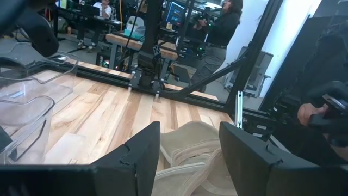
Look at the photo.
[request] Less than 45 inches from the camera: is that where the spot at pixel (295, 154) is? Answer yes or no.
[reply] no
[request] Less than 39 inches from the camera: is that where the spot at pixel (110, 129) is? Answer yes or no.
[reply] yes
[request] Less than 6.4 inches from the camera: is that where the spot at pixel (138, 141) is? Answer yes or no.
[reply] yes
[request] Less than 30 inches from the camera: is that where the spot at pixel (118, 109) is? Answer yes or no.
[reply] yes
